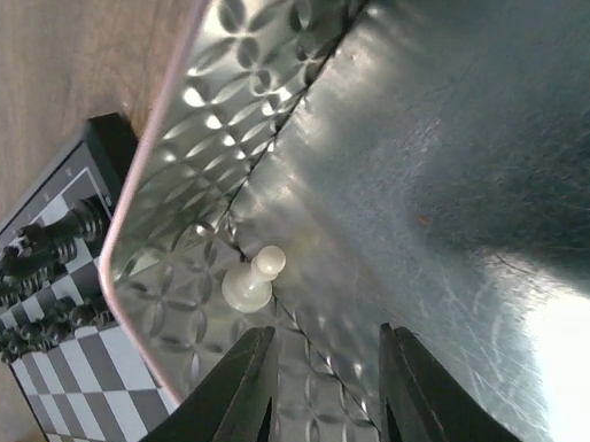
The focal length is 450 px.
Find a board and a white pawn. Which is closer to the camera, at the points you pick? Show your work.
Board: pixel (94, 396), depth ~ 24.8 cm
White pawn: pixel (247, 281), depth ~ 13.5 cm
Depths: 13.5 < 24.8
Closer to the camera: white pawn
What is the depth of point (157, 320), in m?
0.121
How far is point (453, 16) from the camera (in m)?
0.090
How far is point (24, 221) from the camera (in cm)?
23.2
